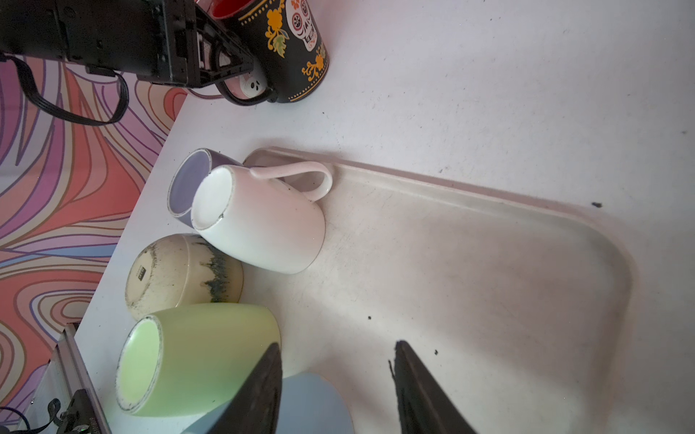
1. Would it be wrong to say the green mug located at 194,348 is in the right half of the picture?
yes
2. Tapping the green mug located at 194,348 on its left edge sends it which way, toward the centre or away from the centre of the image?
toward the centre
